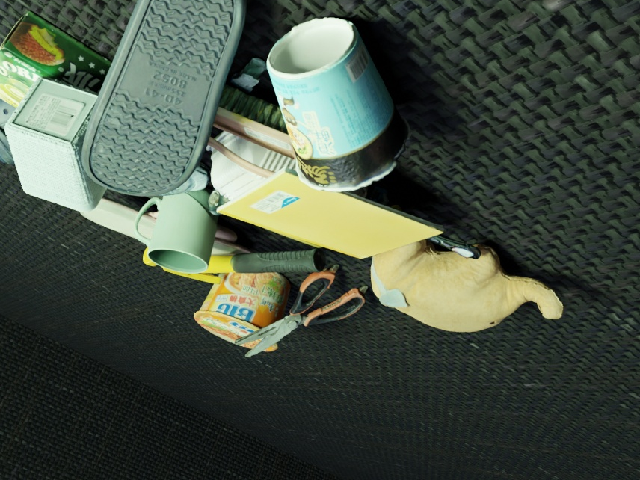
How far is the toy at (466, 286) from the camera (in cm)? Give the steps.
Edge pixels: (371, 287), (562, 303)
True size parallel to the image plane ≈ 23.4 cm
Size in pixels = √((562 - 371)² + (303 - 287)²) = 192 px
Focal length ≈ 690 px
Distance from the camera = focal length × true size / size in pixels = 690 × 23.4 / 192 = 84.1 cm
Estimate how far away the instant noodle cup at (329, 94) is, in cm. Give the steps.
Edge pixels: (312, 19), (364, 186)
True size parallel to the image plane ≈ 15.1 cm
Size in pixels = √((364 - 312)² + (186 - 19)²) = 175 px
Distance from the camera = focal length × true size / size in pixels = 690 × 15.1 / 175 = 59.5 cm
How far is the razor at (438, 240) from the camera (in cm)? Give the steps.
Edge pixels: (366, 188), (477, 258)
True size parallel to the image plane ≈ 15.0 cm
Size in pixels = √((477 - 366)² + (258 - 188)²) = 131 px
Distance from the camera = focal length × true size / size in pixels = 690 × 15.0 / 131 = 79.0 cm
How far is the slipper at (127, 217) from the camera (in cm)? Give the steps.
Edge pixels: (87, 211), (247, 252)
True size parallel to the image plane ≈ 25.2 cm
Size in pixels = √((247 - 87)² + (252 - 211)²) = 165 px
Distance from the camera = focal length × true size / size in pixels = 690 × 25.2 / 165 = 105.4 cm
